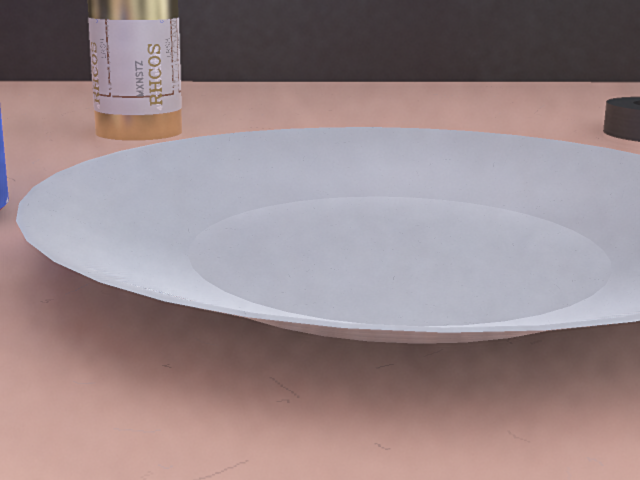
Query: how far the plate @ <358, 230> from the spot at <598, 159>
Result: It comes to 11.9 centimeters.
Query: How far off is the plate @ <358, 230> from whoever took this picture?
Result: The plate @ <358, 230> sits about 35.4 centimeters away.
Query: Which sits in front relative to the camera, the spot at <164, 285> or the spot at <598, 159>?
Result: The spot at <164, 285>.
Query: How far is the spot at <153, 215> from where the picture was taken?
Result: Its depth is about 35.0 centimeters.
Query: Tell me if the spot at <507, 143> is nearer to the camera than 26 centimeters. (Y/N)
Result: N
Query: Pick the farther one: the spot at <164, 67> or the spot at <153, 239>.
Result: That's the spot at <164, 67>.
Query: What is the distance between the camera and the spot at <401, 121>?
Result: I'd estimate 61.5 centimeters.
